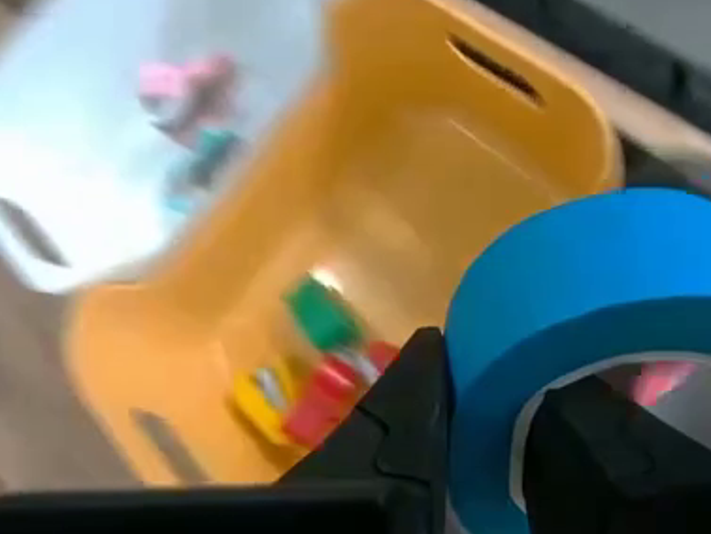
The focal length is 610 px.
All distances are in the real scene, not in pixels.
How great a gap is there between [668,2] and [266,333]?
1.216 m

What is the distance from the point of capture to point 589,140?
0.203m

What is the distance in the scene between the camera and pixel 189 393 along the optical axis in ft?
0.936

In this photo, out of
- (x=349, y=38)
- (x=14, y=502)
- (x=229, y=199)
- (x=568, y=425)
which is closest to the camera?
(x=14, y=502)

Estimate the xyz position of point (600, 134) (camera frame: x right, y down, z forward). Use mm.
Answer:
(81, -43, 191)

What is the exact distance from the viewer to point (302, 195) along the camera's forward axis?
306mm

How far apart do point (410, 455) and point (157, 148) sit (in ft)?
1.106

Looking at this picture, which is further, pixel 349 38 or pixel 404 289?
pixel 404 289

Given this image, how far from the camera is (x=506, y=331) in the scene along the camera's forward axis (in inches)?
2.96

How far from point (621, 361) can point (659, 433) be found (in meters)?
0.011

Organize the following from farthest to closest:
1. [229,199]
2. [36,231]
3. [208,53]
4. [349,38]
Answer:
[208,53]
[36,231]
[229,199]
[349,38]

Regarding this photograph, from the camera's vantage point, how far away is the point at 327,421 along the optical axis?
26.3 cm

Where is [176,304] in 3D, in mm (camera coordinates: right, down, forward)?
(-82, 17, 295)

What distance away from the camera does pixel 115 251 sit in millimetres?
353

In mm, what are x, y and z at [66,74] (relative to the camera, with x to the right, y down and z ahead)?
(-155, -104, 344)

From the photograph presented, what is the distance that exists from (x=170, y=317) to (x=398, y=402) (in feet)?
0.777

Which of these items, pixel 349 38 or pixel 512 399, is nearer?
pixel 512 399

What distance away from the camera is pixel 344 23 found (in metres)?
0.255

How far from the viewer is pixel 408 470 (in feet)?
0.199

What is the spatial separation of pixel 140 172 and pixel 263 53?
99 millimetres

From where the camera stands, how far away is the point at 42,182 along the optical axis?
35.0 cm

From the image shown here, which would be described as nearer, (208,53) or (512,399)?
(512,399)

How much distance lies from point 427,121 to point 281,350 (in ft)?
0.435
